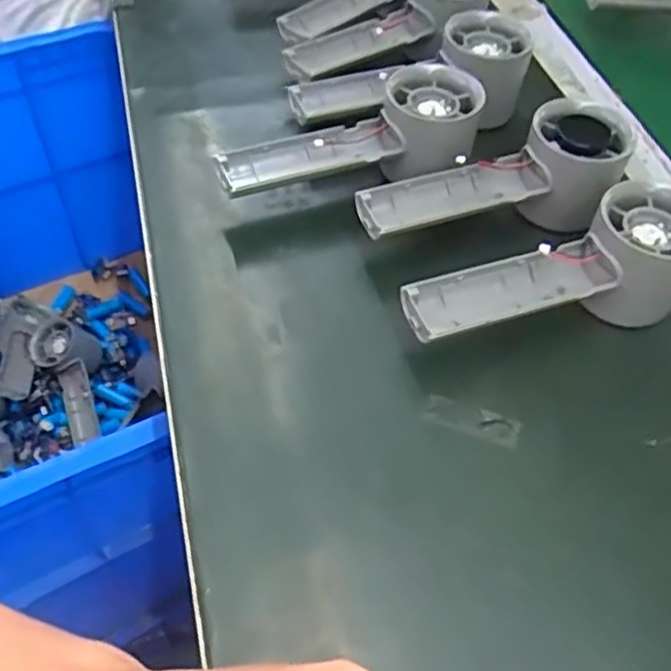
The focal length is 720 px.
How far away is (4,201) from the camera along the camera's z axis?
0.791 meters

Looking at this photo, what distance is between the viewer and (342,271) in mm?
411

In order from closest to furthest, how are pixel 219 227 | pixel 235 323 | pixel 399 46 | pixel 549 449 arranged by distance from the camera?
pixel 549 449, pixel 235 323, pixel 219 227, pixel 399 46

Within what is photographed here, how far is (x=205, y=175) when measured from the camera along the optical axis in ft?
1.458

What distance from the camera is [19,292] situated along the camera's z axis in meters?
0.872

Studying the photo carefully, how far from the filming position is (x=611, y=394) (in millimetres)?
357

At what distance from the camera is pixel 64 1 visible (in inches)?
33.86

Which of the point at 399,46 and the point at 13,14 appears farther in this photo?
the point at 13,14

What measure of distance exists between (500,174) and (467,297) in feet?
0.311

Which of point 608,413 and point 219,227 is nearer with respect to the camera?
point 608,413

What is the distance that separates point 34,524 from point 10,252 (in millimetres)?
459

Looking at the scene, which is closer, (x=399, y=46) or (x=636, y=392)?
(x=636, y=392)

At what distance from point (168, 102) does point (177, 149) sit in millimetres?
50

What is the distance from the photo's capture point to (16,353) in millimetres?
781

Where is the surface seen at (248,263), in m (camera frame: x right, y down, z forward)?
(-0.049, -0.041, 0.407)

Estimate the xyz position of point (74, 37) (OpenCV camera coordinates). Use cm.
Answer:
(-25.5, -29.1, 69.7)

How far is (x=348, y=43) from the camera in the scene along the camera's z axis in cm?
49.0

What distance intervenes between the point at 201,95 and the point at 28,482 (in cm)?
27.5

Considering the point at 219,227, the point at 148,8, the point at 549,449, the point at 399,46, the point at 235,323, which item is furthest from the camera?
the point at 148,8

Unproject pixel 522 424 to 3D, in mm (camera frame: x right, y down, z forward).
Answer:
(90, 43, 346)

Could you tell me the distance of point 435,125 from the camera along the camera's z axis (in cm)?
41.5

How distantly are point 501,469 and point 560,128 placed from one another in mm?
202

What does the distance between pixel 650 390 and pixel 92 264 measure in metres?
0.726
